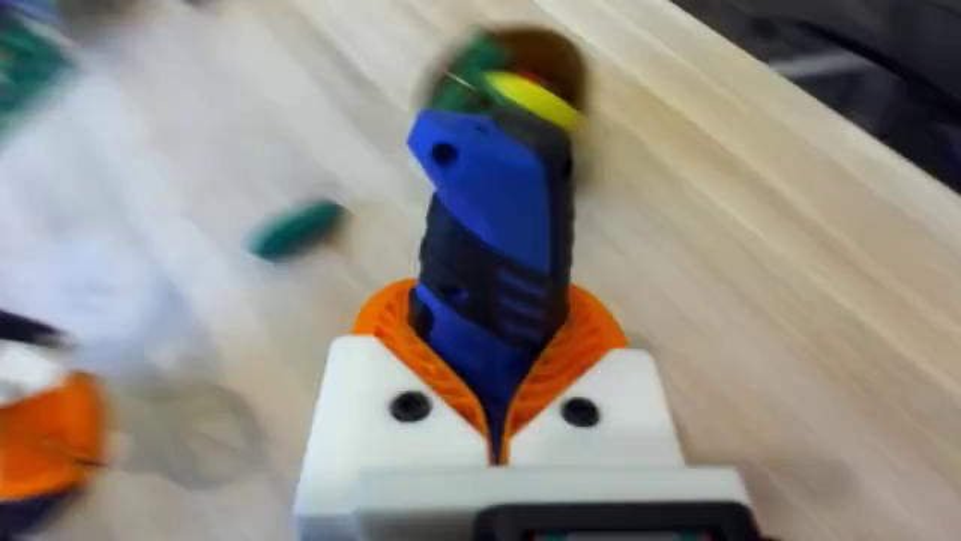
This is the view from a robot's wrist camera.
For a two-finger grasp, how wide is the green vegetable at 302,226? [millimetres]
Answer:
36
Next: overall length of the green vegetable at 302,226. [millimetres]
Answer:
91
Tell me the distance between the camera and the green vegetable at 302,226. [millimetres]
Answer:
508
